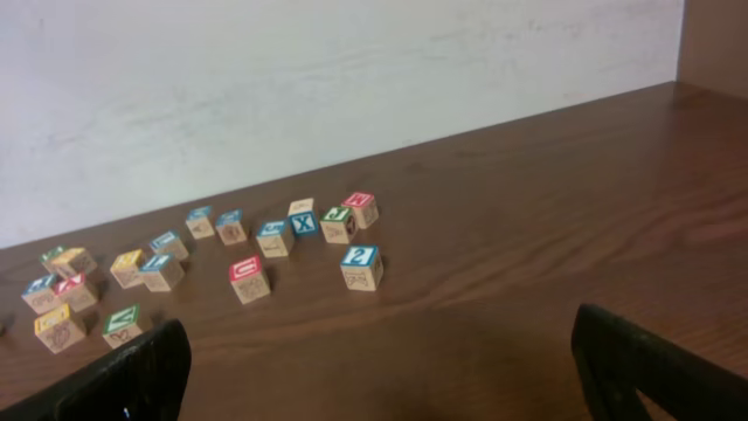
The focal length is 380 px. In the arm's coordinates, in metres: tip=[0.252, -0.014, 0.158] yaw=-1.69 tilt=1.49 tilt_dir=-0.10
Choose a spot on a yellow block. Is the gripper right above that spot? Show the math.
Yellow block: at (59, 315)
Where the gripper would land: below the picture
Error right in the picture ≈ -0.351 m
Error up in the picture ≈ 0.208 m
Picture right, in the arm's axes = (cos(yaw), sin(yaw)) = (cos(-1.69), sin(-1.69)) = (-0.119, -0.993)
Picture up, in the arm's axes = (-sin(yaw), cos(yaw)) = (0.993, -0.119)
Move = error right · picture right + error up · picture up = -0.351 · (-0.119, -0.993) + 0.208 · (0.993, -0.119) = (0.248, 0.324) m
Target = tip + move = (0.252, -0.014) + (0.248, 0.324) = (0.500, 0.310) m
Distance to move = √(0.248² + 0.324²) = 0.408 m
Lined up (within 0.02 m)? 0.408 ≥ 0.02, so no
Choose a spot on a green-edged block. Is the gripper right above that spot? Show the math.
Green-edged block: at (123, 317)
Where the gripper would land: below the picture
Error right in the picture ≈ -0.269 m
Error up in the picture ≈ 0.190 m
Picture right, in the arm's axes = (cos(yaw), sin(yaw)) = (cos(-1.69), sin(-1.69)) = (-0.119, -0.993)
Picture up, in the arm's axes = (-sin(yaw), cos(yaw)) = (0.993, -0.119)
Move = error right · picture right + error up · picture up = -0.269 · (-0.119, -0.993) + 0.190 · (0.993, -0.119) = (0.221, 0.245) m
Target = tip + move = (0.252, -0.014) + (0.221, 0.245) = (0.473, 0.231) m
Distance to move = √(0.221² + 0.245²) = 0.330 m
Lined up (within 0.02 m)? 0.330 ≥ 0.02, so no
